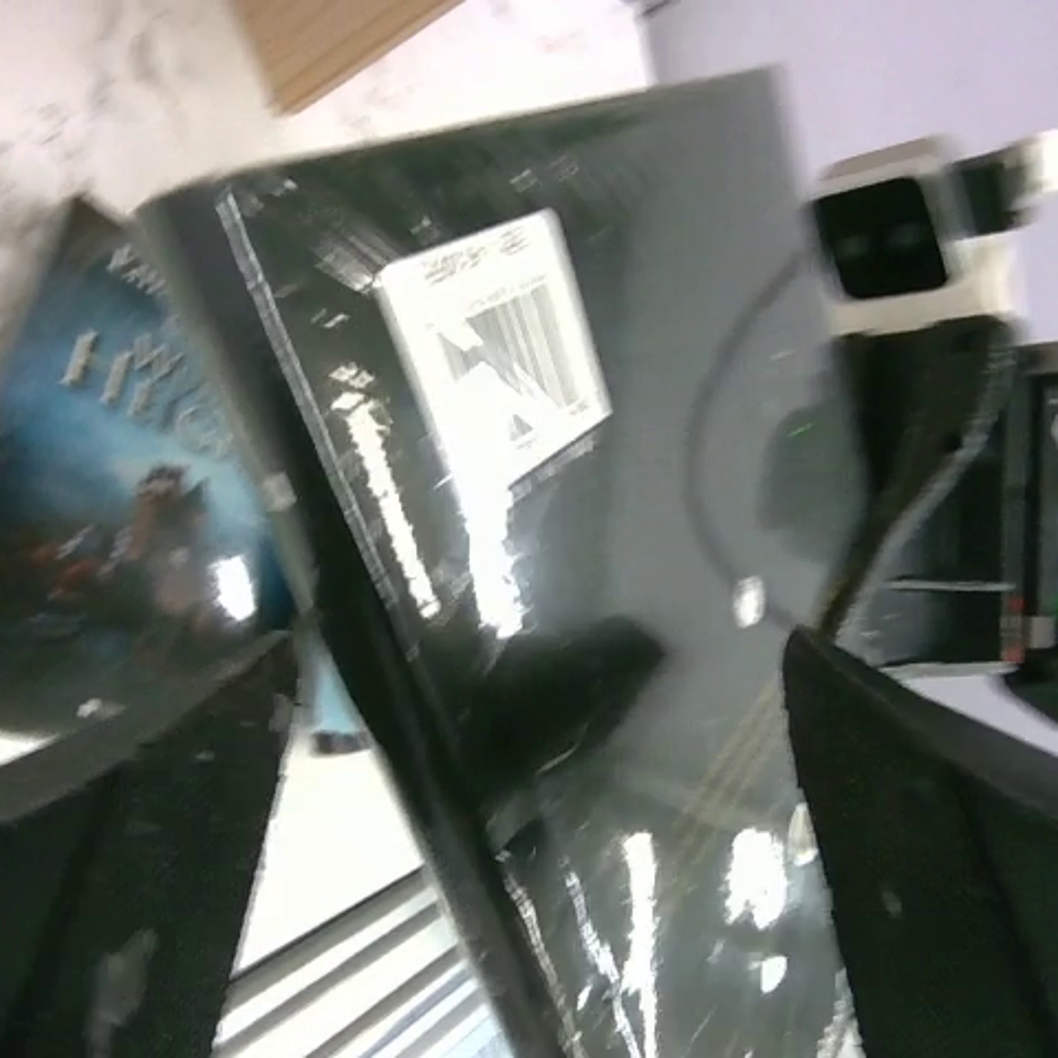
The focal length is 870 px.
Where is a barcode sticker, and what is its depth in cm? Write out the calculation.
Location: (483, 309)
Edge pixels: (461, 238), (537, 464)
Apparent span = sqrt((537 - 461)^2 + (464 - 238)^2) = 238 px
Real span: about 3.6 cm
Depth = focal length * real span / apparent span = 870 * 3.6 / 238 = 13.2 cm
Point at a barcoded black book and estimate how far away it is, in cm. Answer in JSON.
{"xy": [527, 380], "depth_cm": 13.7}
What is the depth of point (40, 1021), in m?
0.074
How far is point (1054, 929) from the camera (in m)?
0.068
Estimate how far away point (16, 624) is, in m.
0.316
